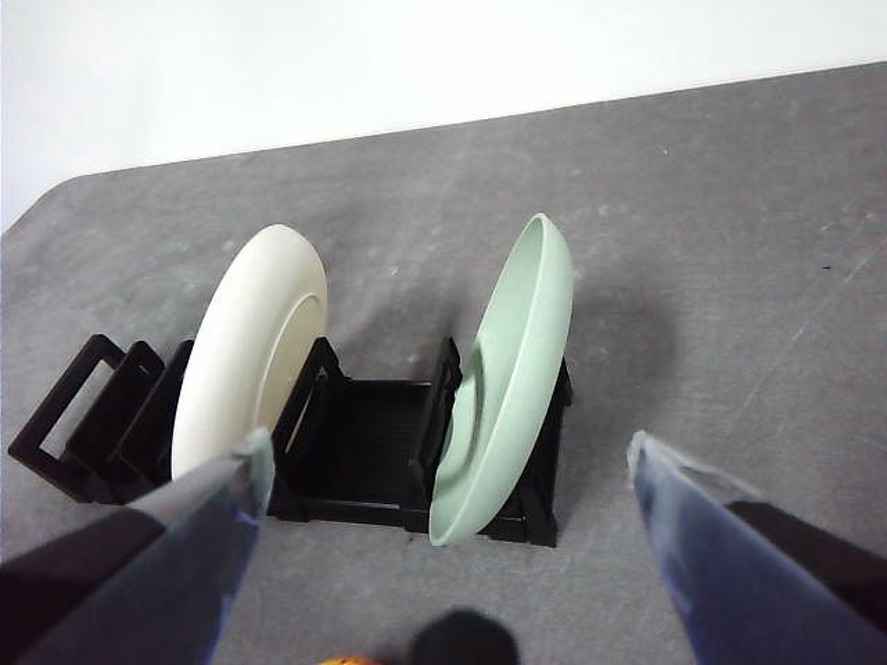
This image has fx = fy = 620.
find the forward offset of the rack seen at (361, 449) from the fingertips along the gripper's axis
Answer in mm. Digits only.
296
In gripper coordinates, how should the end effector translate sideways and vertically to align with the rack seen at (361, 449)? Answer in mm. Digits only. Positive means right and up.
-70, -184
